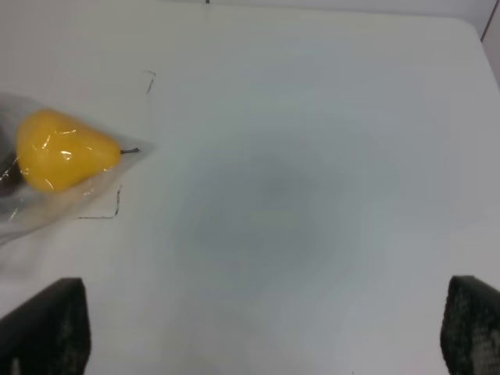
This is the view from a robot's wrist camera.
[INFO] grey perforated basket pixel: Not in view.
